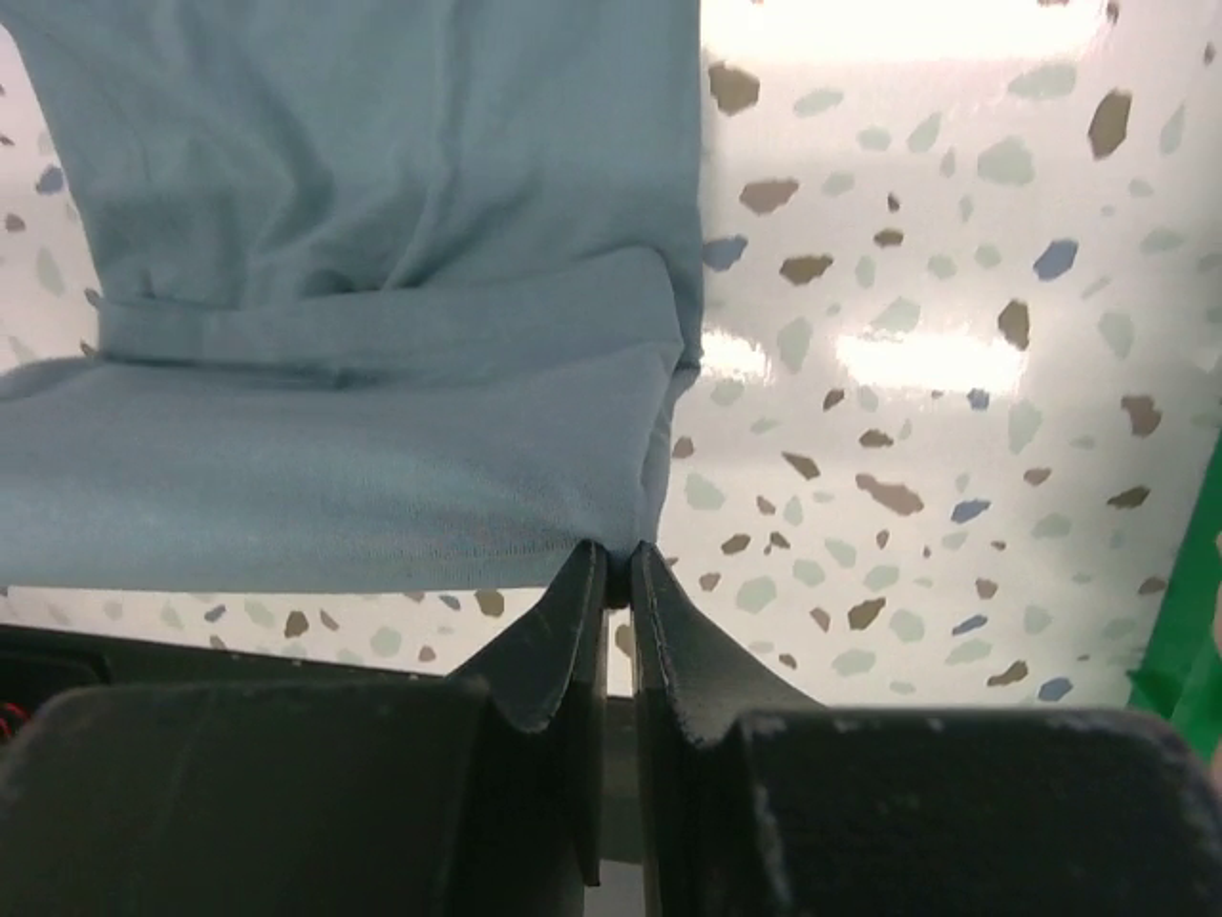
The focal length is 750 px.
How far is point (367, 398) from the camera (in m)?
0.291
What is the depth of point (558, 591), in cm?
11.3
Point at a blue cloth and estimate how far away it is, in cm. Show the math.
Location: (392, 230)
Opposite edges: (104, 296), (699, 296)
Size in the image = 699 − 104 = 595 px
Physical size ≈ 25.1 cm
Depth = focal length × physical size / size in the image = 750 × 25.1 / 595 = 31.6 cm
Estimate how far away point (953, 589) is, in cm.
33.0
